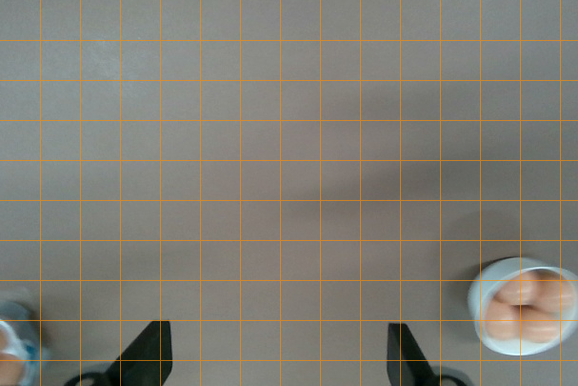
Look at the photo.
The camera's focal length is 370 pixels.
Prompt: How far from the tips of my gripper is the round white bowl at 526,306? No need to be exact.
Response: ~382 mm

